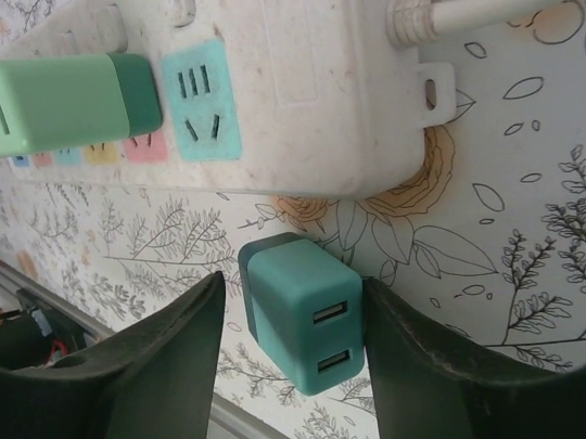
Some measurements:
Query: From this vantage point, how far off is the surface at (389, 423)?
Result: 10.2 cm
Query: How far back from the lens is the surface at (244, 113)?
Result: 12.1 cm
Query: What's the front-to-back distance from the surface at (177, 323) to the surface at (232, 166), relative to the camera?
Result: 3.4 cm
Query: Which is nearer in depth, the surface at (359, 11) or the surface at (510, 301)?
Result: the surface at (359, 11)
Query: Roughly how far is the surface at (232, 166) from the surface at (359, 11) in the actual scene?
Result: 5.9 cm
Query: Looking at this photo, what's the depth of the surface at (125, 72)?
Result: 13.7 cm
